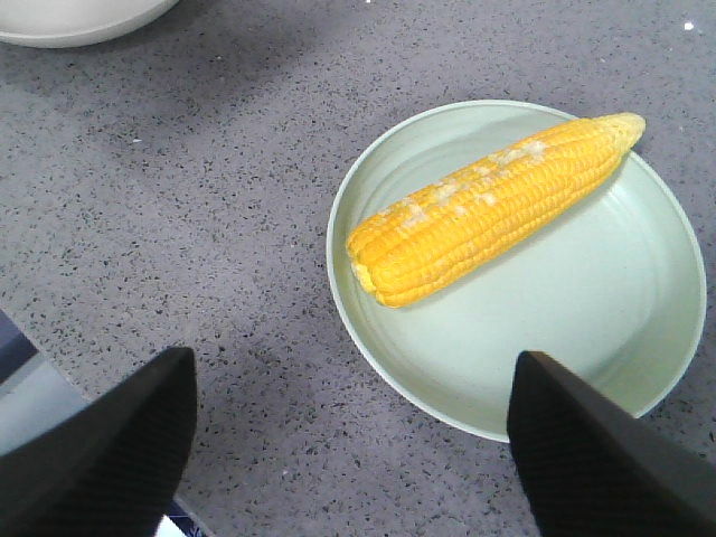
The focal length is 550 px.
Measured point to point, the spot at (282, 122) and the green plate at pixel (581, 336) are 21.2 cm apart.
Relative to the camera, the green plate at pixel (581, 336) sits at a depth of 28.8 cm.
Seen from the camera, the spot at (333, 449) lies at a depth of 26.2 cm.
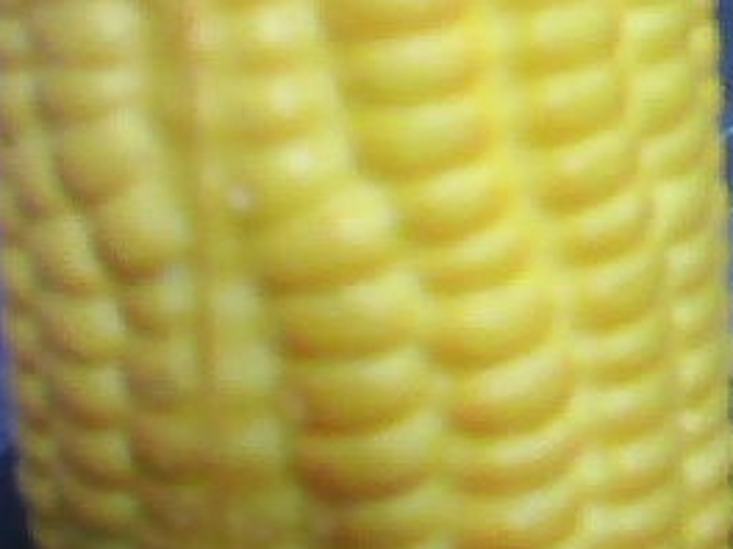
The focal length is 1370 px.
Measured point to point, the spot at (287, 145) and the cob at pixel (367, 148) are 0.4 cm apart.
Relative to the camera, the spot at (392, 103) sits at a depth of 7.1 cm.
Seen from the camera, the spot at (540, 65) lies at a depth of 7.3 cm.
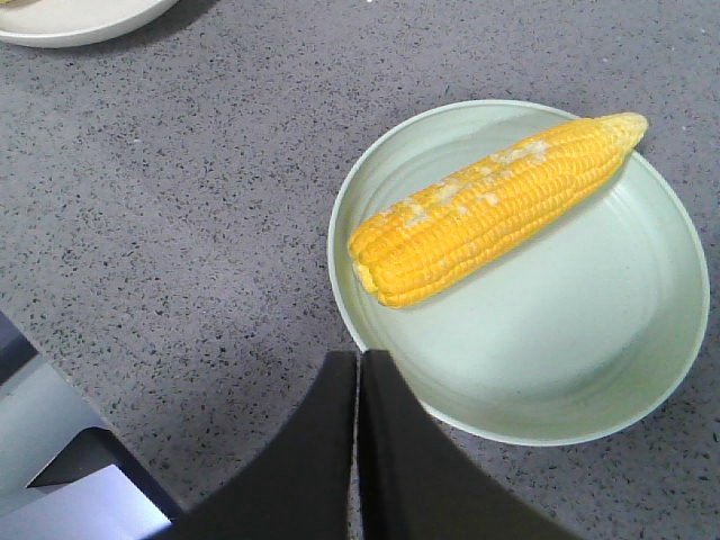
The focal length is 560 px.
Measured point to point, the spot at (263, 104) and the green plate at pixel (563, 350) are 22.7 cm apart.
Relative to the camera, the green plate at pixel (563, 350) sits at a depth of 28.5 cm.
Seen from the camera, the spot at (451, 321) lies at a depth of 28.6 cm.
